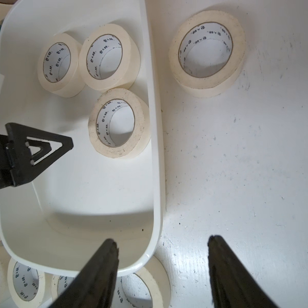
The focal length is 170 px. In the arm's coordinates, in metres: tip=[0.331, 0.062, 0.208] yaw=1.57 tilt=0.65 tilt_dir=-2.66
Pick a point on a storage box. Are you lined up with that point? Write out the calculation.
Storage box: pixel (157, 160)
Going straight down, the gripper lands at: (199, 197)
Error right in the picture ~ -0.040 m
Error up in the picture ~ 0.052 m
Picture right, in the arm's axes = (cos(yaw), sin(yaw)) = (cos(1.57), sin(1.57)) = (0.001, 1.000)
Picture up, in the arm's axes = (-sin(yaw), cos(yaw)) = (-1.000, 0.001)
Move = error right * picture right + error up * picture up = -0.040 * (0.001, 1.000) + 0.052 * (-1.000, 0.001) = (-0.052, -0.040) m
New position = tip + move = (0.331, 0.062) + (-0.052, -0.040) = (0.279, 0.022) m
Length of the move = sqrt((-0.052)**2 + (-0.040)**2) = 0.066 m
Lined up (within 0.02 m)? 0.066 >= 0.02, so no
